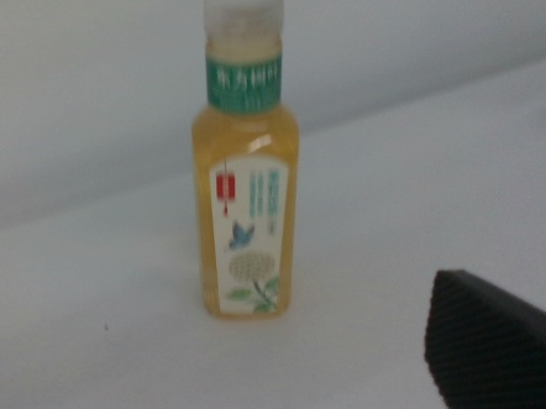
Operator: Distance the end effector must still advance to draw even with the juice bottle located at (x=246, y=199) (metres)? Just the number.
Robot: 0.192
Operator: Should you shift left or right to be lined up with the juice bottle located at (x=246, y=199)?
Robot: right
